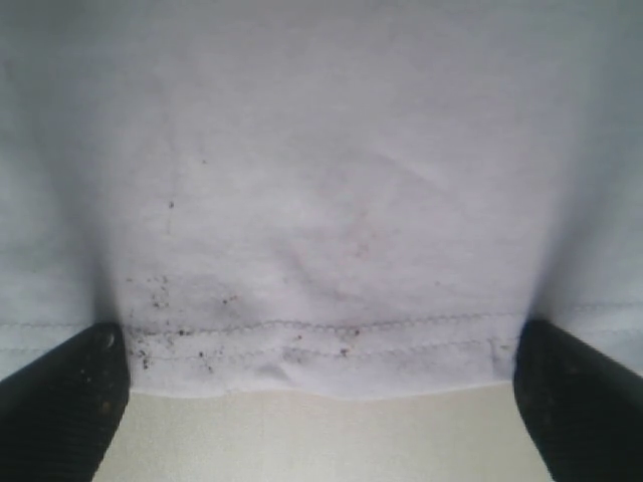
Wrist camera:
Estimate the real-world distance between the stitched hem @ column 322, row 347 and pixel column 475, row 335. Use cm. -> 3.8 cm
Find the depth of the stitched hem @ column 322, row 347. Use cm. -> 12.4 cm
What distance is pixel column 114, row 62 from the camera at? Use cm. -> 10.4 cm
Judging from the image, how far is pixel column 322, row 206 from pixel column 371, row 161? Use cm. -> 1.5 cm
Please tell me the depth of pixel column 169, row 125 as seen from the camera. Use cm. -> 10.8 cm
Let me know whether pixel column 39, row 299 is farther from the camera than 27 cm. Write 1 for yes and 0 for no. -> 0
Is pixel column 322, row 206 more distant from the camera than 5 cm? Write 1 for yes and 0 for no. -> 1
